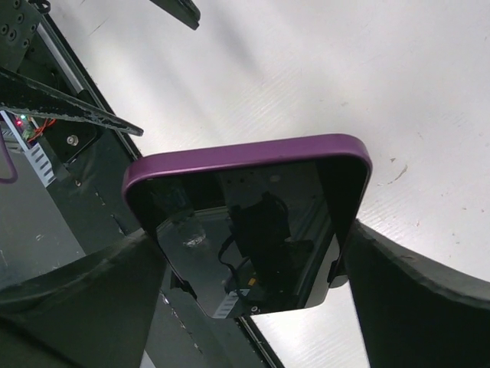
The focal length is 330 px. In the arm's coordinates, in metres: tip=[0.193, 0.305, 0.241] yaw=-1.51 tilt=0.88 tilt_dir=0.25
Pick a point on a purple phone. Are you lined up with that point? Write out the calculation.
Purple phone: pixel (243, 207)
Where the gripper would land if lowered straight down: (256, 226)
Gap right in the picture ≈ 0.009 m, after correcting for the viewing angle (in raw pixels, the point is left of the landing spot)
Gap up in the picture ≈ 0.012 m
Picture right, in the arm's axes = (cos(yaw), sin(yaw)) = (cos(-1.51), sin(-1.51)) = (0.061, -0.998)
Picture up, in the arm's axes = (-sin(yaw), cos(yaw)) = (0.998, 0.061)
Move = gap right × picture right + gap up × picture up = 0.009 × (0.061, -0.998) + 0.012 × (0.998, 0.061) = (0.013, -0.008) m
Goal = tip + move = (0.193, 0.305) + (0.013, -0.008) = (0.206, 0.297) m
Distance to move = √(0.013² + (-0.008)²) = 0.015 m
Lined up (within 0.02 m)? 0.015 < 0.02, so yes
